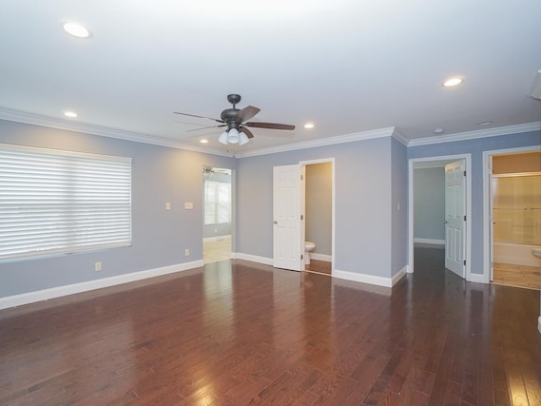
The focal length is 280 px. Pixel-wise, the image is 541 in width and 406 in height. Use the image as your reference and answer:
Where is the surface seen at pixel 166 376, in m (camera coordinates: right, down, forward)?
(-0.81, 1.34, 2.15)

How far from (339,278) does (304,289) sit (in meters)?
0.91

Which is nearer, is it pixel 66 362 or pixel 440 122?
pixel 66 362

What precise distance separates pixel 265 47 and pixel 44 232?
384 centimetres

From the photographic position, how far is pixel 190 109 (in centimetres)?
340

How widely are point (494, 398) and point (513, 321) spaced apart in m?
1.70

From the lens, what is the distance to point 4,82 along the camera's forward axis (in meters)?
2.64

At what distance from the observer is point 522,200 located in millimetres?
6338

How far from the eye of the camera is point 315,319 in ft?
10.6

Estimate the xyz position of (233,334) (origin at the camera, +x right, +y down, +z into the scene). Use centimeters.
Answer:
(-38, 134, 285)

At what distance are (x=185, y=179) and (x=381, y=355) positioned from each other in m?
4.35

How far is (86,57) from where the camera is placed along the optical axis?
220 cm

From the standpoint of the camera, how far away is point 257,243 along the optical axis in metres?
6.21

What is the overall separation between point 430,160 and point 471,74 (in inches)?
110

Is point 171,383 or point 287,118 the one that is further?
point 287,118

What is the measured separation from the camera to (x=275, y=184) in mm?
5793

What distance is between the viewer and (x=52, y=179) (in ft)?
12.6

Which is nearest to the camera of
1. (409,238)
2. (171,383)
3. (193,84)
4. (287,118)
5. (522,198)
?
(171,383)

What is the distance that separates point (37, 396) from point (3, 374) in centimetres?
53

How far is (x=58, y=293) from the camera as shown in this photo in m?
3.86

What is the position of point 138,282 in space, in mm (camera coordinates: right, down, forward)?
(-2194, 1321, 4580)

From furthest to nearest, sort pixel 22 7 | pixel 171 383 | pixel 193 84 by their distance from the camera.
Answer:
pixel 193 84 > pixel 171 383 > pixel 22 7

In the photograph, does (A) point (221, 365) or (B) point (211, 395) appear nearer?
(B) point (211, 395)
